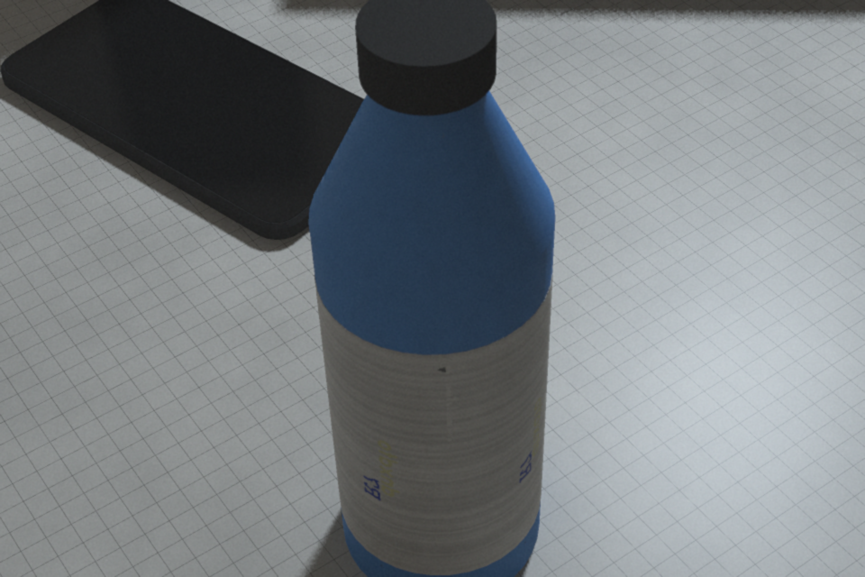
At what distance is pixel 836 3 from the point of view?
0.616 meters

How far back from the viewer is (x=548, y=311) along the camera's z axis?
1.183 ft

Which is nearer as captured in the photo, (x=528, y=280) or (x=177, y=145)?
(x=528, y=280)

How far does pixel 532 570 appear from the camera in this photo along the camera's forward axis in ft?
1.395

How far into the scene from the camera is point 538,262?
33.8cm

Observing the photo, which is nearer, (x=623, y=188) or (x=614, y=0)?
(x=623, y=188)

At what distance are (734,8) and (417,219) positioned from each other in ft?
1.107

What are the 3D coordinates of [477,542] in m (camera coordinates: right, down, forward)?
(0.012, 0.069, 0.399)

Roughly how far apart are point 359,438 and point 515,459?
4.1 cm

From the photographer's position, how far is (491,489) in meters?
0.385

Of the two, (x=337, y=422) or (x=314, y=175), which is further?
(x=314, y=175)

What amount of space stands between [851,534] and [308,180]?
0.226 metres

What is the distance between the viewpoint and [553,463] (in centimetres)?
45.2

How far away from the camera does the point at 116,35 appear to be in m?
0.598

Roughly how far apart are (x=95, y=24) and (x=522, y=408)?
31.6 cm

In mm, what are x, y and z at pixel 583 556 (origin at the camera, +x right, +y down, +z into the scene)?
(44, 78, 428)

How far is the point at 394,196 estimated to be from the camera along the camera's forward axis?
1.052 feet
